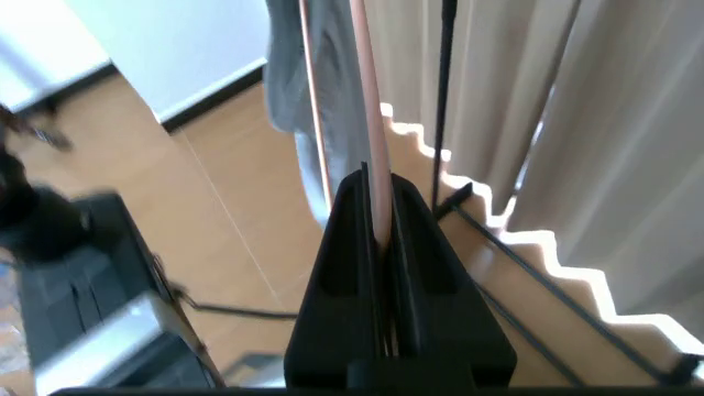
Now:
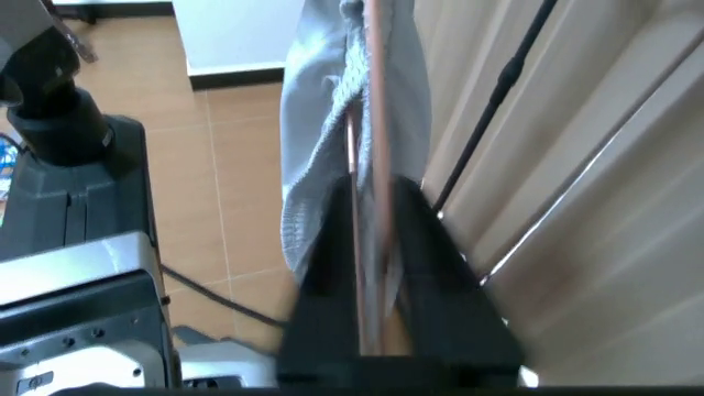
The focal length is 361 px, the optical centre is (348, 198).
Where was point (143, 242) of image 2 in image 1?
[156, 303]
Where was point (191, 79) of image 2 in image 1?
[164, 125]
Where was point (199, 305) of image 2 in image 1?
[258, 328]
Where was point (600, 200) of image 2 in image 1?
[595, 71]
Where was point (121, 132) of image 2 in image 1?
[97, 209]
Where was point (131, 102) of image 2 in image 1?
[119, 170]
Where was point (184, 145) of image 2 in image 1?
[183, 189]
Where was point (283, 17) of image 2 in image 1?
[219, 27]
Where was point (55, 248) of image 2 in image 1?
[78, 337]
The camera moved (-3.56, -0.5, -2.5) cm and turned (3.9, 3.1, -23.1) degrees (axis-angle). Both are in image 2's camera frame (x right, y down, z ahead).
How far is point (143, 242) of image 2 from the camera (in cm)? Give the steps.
In image 1: (156, 303)
Lens distortion: small
With the camera's turn undone = (156, 303) rotated by (-3.9, -3.1, 23.1) degrees = (95, 241)
Shift in x = 95 - 143 = -48 px
Pixels from centre = 95 - 348 = -253 px
Depth = (focal length · move right - pixels from centre · move ahead) / shift = (361 · (-3.56) - (-253) · (-2.5)) / (-48) = (-1285.16 - 632.5) / (-48) = -1917.66 / (-48) = 40.0 cm
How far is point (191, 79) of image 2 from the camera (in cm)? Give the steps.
In image 1: (164, 125)
Lens distortion: small
With the camera's turn undone = (164, 125) rotated by (-3.9, -3.1, 23.1) degrees = (182, 78)
Shift in x = 182 - 191 = -9 px, too small to triangulate
Depth by eye ≈ 177.4 cm
